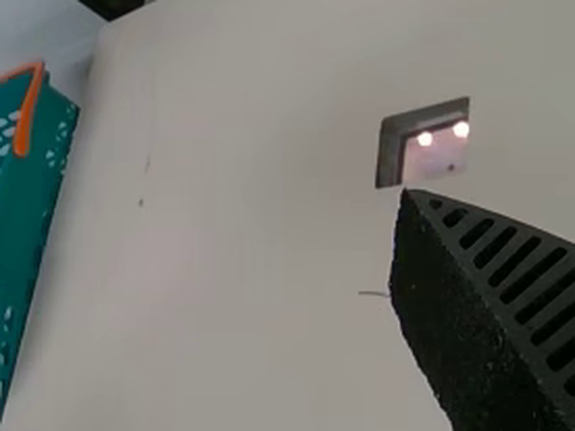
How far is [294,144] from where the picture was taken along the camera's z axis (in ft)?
1.94

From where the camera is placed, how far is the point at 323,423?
19.11 inches

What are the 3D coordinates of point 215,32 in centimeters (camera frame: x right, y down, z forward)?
(-6.3, -15.7, 70.1)

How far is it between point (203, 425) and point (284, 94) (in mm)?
248

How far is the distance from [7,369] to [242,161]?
0.29 metres

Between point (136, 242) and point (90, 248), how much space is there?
0.200 feet

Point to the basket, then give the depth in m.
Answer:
[26, 232], 0.724 m

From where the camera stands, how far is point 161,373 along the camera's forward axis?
1.929 feet

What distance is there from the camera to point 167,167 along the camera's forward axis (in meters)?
0.67

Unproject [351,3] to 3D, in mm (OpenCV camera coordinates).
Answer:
(44, -154, 607)

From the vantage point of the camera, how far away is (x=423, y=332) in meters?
0.11

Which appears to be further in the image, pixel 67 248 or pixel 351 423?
pixel 67 248

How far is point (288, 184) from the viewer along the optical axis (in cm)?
57.8

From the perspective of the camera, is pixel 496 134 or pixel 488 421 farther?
pixel 496 134

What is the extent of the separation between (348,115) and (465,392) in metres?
0.48

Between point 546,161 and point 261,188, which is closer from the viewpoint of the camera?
point 546,161

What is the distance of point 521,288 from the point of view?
0.298ft

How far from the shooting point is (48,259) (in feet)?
2.42
